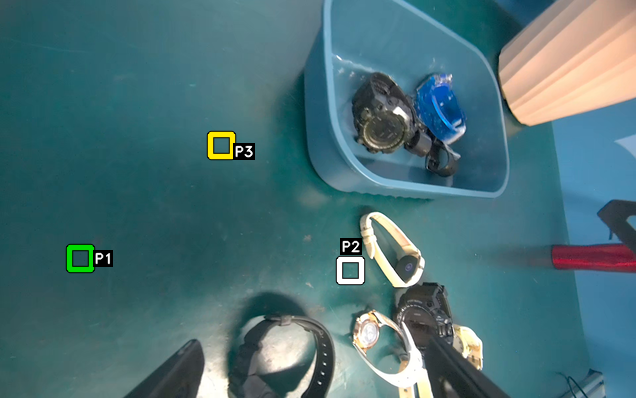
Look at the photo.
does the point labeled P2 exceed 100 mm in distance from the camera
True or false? true
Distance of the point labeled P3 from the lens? 179 mm
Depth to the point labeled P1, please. 135 mm
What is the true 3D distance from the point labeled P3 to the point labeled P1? 111 mm
